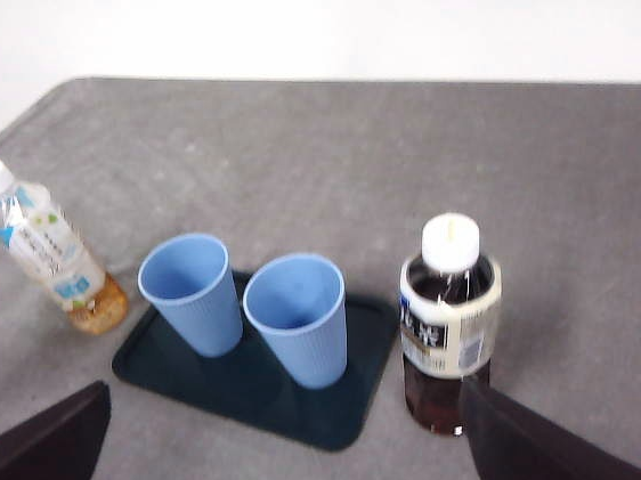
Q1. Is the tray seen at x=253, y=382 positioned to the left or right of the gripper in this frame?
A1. left

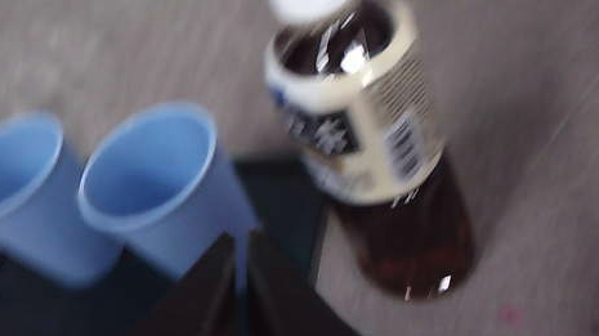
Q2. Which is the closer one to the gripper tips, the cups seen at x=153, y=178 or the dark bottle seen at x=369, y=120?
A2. dark bottle

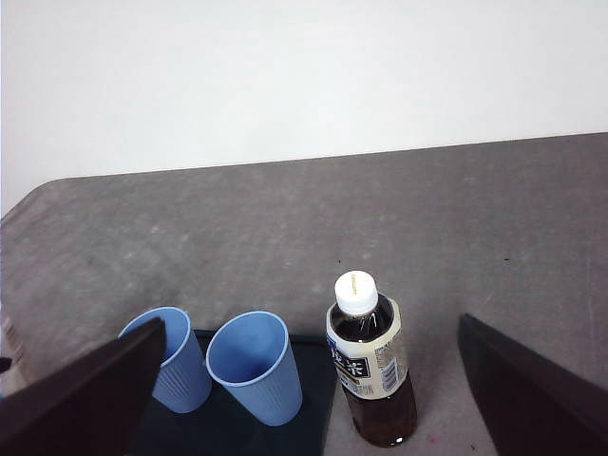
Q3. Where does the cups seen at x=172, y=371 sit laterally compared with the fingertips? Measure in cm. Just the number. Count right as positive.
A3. -14.1

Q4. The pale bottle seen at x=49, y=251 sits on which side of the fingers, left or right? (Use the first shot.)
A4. left

